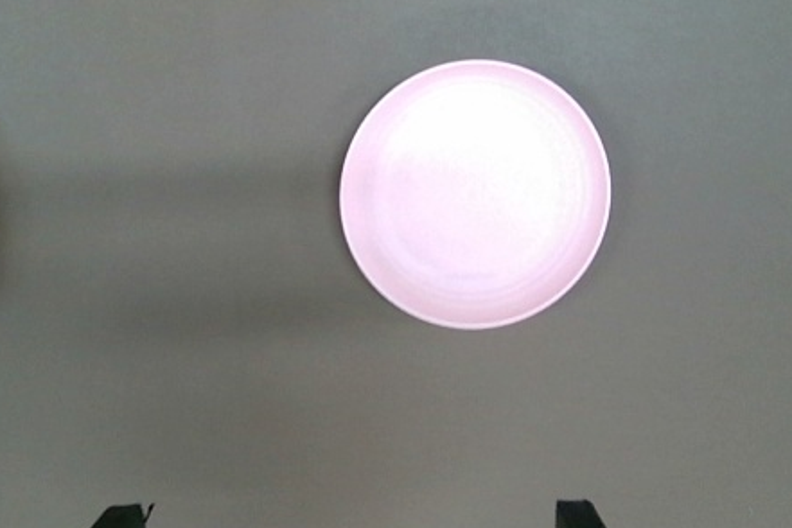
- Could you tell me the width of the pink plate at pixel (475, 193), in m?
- roughly 0.200m
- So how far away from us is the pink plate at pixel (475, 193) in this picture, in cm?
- About 52.4cm.
